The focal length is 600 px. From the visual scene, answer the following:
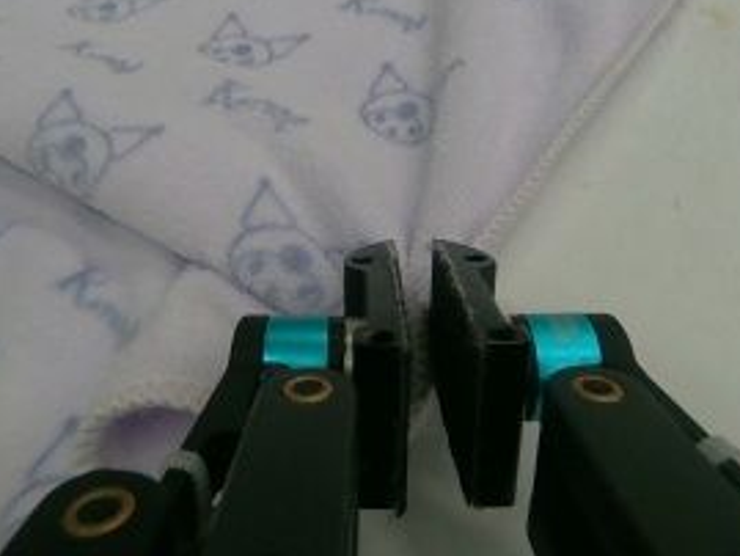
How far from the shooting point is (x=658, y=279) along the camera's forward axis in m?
0.120

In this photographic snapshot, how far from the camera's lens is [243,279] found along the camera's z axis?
0.353 feet

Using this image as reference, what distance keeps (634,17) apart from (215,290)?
0.410 feet

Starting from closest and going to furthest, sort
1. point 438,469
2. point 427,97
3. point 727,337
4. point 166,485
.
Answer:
point 166,485 < point 438,469 < point 727,337 < point 427,97

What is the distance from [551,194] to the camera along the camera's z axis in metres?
0.127

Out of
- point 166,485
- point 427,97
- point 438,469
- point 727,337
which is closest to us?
point 166,485

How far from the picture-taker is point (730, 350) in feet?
0.366

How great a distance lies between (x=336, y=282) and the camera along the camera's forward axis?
106 mm

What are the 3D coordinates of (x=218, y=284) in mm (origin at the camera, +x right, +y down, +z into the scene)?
(-28, 1, 109)

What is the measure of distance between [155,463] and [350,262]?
4.4 centimetres

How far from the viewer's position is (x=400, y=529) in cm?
9.4

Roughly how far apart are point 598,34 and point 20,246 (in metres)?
0.143

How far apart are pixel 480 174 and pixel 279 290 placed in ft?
0.147

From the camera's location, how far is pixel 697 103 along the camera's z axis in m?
0.143

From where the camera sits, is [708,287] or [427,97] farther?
[427,97]

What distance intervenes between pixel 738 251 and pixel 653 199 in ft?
0.064

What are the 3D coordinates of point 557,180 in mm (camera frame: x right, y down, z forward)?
(39, -21, 128)

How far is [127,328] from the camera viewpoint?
108 millimetres

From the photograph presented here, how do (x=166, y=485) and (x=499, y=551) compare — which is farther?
(x=499, y=551)

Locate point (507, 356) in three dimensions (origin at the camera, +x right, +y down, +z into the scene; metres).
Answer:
(0.017, 0.010, 0.074)

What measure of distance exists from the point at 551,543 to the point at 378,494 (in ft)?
0.072

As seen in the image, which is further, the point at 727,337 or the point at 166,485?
the point at 727,337

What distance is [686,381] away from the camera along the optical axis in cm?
10.9
